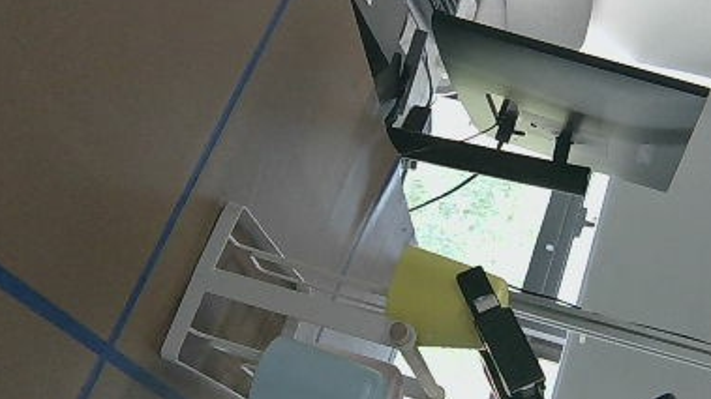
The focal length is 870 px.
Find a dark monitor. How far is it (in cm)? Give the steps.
Pixel: (603, 115)
Edge pixels: (449, 73), (688, 140)
Apparent span = sqrt((688 - 449)^2 + (140 - 73)^2) = 248 px
Real span ≈ 31.0 cm
Distance from the camera = focal length * real span / apparent span = 870 * 31.0 / 248 = 108.8 cm
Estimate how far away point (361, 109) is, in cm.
94.0
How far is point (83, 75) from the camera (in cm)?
48.7
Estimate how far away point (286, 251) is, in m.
0.837
